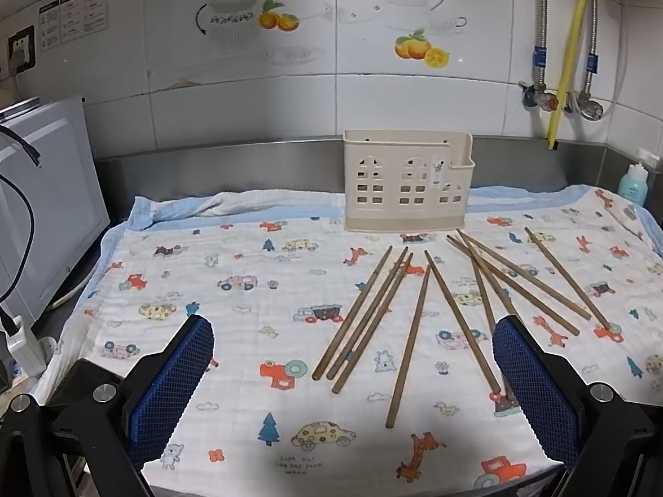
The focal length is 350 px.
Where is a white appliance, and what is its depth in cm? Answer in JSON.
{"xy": [62, 190], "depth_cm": 37.8}
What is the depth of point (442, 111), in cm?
60.4
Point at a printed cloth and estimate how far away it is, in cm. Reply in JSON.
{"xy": [275, 277], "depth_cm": 42.9}
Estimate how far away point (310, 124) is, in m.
0.58
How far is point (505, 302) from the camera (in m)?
0.38
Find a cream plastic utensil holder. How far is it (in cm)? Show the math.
Pixel: (407, 180)
Opposite edges: (345, 181), (470, 181)
Size in pixels = 470 - 345 = 125 px
Actual size ≈ 18.9 cm
Distance from the camera = focal length * actual size / size in pixels = 350 * 18.9 / 125 = 52.9 cm
